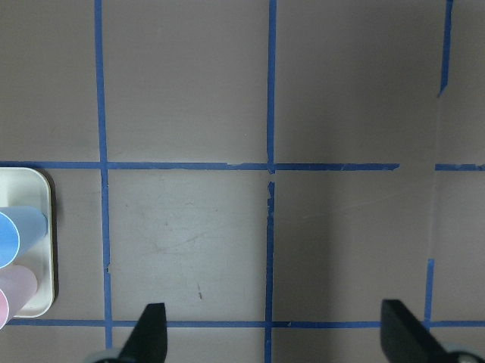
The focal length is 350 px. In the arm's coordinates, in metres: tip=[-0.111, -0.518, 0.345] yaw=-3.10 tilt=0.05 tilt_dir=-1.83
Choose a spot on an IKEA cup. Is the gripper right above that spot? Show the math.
IKEA cup: pixel (23, 222)
Where the gripper would land: (251, 207)
Gap right in the picture: about -0.294 m
Gap up in the picture: about -0.005 m
Picture right, in the arm's axes = (cos(yaw), sin(yaw)) = (cos(-3.10), sin(-3.10)) = (-0.999, -0.042)
Picture up, in the arm's axes = (-sin(yaw), cos(yaw)) = (0.042, -0.999)
Move = gap right * picture right + gap up * picture up = -0.294 * (-0.999, -0.042) + (-0.005) * (0.042, -0.999) = (0.293, 0.017) m
New position = tip + move = (-0.111, -0.518) + (0.293, 0.017) = (0.182, -0.501) m
Length of the move = sqrt(0.293^2 + 0.017^2) = 0.293 m
Lined up (within 0.02 m)? 0.293 >= 0.02, so no
